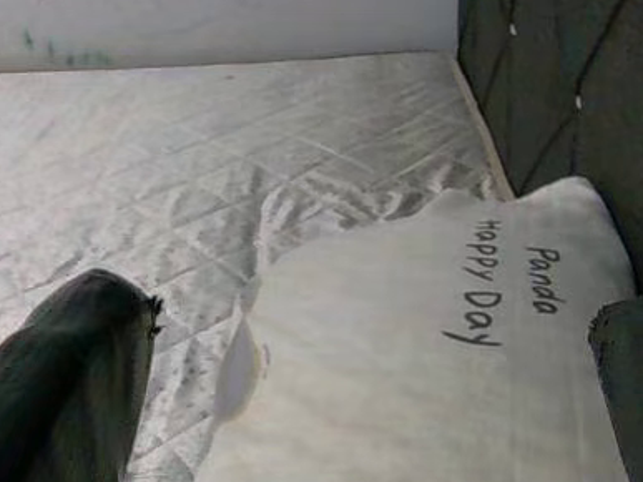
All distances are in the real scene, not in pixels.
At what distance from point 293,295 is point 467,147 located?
1.818 ft

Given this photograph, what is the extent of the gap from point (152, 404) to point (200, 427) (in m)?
0.054

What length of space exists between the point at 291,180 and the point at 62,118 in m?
0.470

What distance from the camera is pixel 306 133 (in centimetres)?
103.4

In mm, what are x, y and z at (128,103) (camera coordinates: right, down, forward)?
(-333, -235, 1178)

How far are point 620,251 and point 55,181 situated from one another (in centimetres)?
75.2

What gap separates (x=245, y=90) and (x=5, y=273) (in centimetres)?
56.4

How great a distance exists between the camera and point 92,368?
2.94 inches

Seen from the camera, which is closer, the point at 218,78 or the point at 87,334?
the point at 87,334

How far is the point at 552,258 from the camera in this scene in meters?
0.461

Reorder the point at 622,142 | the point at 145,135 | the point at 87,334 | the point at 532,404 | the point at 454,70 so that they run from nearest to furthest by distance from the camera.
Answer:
the point at 87,334, the point at 532,404, the point at 622,142, the point at 145,135, the point at 454,70

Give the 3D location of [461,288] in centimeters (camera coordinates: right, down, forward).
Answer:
(8.9, 3.1, 42.8)

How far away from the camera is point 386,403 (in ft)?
1.150

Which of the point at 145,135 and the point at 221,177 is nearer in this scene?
the point at 221,177

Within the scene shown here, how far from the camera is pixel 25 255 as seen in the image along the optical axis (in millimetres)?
797

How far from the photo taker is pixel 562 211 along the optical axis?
0.527 meters

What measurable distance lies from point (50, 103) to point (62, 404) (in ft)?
4.091

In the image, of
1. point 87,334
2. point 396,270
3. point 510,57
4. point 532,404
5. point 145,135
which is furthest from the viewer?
point 145,135

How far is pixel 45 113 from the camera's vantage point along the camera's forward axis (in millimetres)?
1158

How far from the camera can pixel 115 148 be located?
1.030 metres

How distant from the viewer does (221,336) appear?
662 mm

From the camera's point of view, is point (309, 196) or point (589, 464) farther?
point (309, 196)

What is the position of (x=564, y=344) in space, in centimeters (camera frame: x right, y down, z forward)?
(13.7, 5.9, 37.7)
